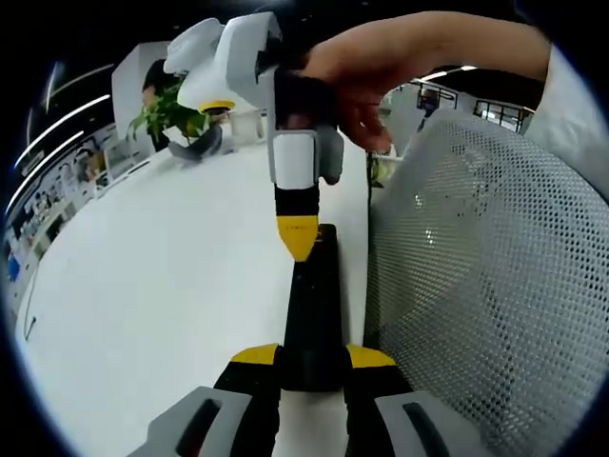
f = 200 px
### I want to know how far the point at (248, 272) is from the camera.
Roughly 7.0 in from the viewpoint.

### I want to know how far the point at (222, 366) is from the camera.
Roughly 4.4 in from the viewpoint.

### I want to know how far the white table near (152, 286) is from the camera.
Roughly 6.3 in from the viewpoint.

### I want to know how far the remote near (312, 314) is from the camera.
Roughly 4.5 in from the viewpoint.

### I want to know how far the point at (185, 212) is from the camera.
Roughly 10.3 in from the viewpoint.

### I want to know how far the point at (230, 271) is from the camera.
Roughly 7.0 in from the viewpoint.

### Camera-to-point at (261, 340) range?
It's about 5.1 in away.

